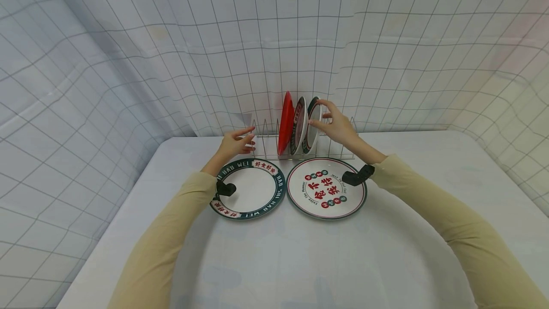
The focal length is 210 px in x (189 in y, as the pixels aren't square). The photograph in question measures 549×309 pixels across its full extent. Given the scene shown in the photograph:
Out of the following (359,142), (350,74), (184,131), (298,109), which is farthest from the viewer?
(184,131)

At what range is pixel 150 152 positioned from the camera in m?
0.67

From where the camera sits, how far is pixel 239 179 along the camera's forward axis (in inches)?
22.19

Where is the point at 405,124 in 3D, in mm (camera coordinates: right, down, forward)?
(401, -109, 673)

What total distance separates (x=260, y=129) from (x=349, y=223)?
0.39m

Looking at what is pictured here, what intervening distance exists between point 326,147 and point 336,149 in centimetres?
4.1

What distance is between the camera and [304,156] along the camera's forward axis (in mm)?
604

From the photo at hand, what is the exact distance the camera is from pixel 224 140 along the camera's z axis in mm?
520

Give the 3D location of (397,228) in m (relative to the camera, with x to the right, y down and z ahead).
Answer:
(0.251, 0.178, 0.450)

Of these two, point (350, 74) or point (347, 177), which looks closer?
point (347, 177)

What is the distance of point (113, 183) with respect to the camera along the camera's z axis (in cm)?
50.8

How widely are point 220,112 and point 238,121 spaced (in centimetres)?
6.4

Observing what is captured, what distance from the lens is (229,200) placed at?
0.52m

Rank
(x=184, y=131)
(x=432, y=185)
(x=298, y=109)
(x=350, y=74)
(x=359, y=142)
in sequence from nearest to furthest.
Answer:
(x=432, y=185)
(x=359, y=142)
(x=350, y=74)
(x=298, y=109)
(x=184, y=131)

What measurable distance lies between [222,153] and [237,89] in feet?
0.75

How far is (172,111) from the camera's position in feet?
2.05

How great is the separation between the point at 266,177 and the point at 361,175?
0.25 metres

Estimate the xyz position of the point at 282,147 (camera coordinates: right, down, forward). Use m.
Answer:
(-0.002, -0.023, 0.558)

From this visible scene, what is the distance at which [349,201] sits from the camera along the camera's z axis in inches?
19.70

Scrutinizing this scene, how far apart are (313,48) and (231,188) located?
0.42 meters

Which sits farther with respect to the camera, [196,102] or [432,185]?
[196,102]

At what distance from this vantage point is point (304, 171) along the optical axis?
569mm
